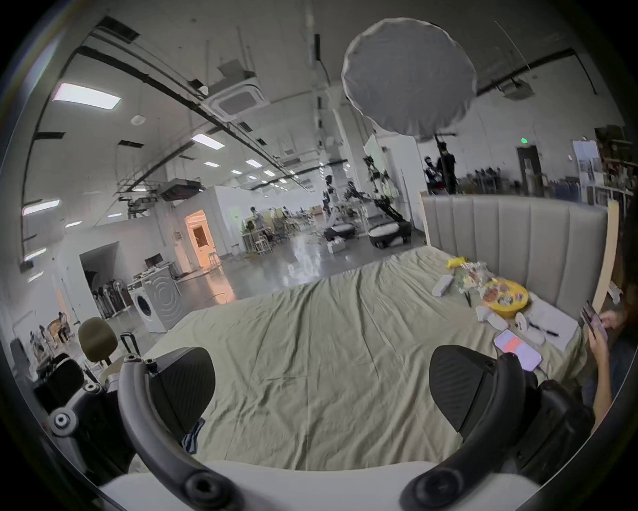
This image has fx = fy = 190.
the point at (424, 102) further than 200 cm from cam no
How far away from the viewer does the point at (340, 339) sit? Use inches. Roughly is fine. 25 in
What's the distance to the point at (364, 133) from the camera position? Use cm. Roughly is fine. 533 cm
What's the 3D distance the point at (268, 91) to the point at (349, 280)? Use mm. 6630 mm
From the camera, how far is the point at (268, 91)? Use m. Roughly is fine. 4.52 m
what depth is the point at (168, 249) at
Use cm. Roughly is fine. 627 cm
